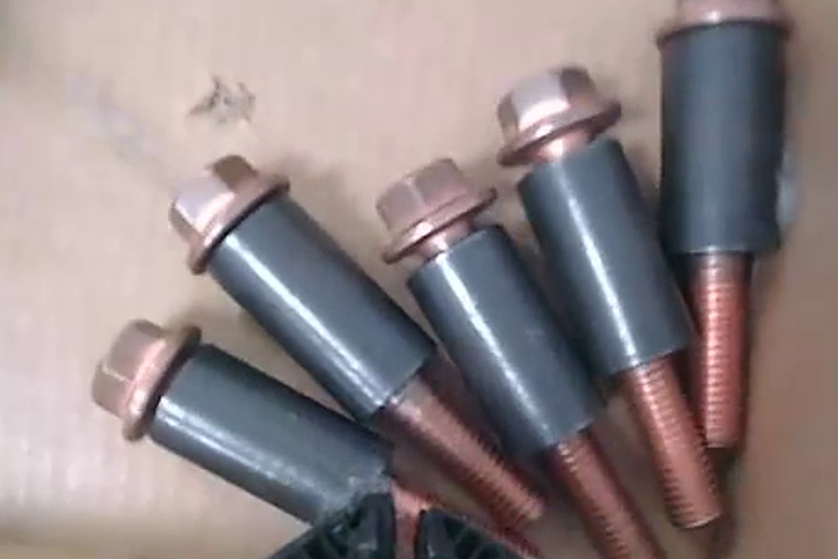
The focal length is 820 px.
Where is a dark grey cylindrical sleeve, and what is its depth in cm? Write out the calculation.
Pixel: (236, 422)
Opposite edges: (247, 490), (298, 395)
Size in the image = √((298 − 247)² + (490 − 395)²) = 108 px
Actual size ≈ 1.8 cm
Depth = focal length × actual size / size in the image = 820 × 1.8 / 108 = 13.7 cm
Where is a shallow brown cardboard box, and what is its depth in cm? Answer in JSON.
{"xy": [37, 550], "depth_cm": 15.1}
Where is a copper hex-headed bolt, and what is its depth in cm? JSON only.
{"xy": [431, 205], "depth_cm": 13.5}
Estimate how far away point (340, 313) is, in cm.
13.5
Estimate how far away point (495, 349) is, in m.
0.138
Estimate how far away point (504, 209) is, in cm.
15.1
